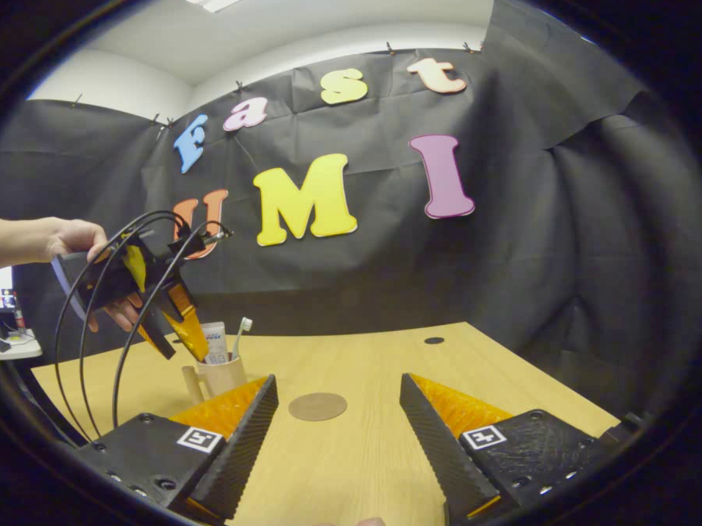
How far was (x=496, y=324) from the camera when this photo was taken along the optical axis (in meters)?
0.637

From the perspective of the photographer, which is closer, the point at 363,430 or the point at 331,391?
the point at 363,430

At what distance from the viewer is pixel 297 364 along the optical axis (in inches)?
21.11

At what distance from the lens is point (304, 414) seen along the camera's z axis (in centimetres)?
31.5

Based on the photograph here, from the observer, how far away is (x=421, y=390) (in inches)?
4.61

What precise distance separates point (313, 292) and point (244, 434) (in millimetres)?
708

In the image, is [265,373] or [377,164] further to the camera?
[377,164]

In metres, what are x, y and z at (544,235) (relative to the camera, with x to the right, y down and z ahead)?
(0.567, -0.095, 0.569)

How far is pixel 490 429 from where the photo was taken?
62 millimetres

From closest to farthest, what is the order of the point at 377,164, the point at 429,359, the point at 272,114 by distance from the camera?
the point at 429,359, the point at 377,164, the point at 272,114

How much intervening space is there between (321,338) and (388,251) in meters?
0.363

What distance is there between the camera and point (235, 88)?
1.089 metres

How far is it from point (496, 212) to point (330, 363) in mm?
653

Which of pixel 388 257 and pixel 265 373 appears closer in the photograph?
pixel 265 373

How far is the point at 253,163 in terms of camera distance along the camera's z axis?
94.0 cm

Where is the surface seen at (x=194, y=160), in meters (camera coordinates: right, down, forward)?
(-0.850, -0.651, 1.071)

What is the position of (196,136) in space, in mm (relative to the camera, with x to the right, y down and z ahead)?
(-914, -871, 1105)

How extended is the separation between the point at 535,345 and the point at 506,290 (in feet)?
0.746

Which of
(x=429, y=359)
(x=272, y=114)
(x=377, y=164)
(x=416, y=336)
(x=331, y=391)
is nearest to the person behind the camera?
(x=331, y=391)

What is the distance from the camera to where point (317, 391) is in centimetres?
39.3

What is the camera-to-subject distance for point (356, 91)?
862 mm

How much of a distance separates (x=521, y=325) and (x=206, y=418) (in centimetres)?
78.3

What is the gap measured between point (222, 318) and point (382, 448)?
0.829 m
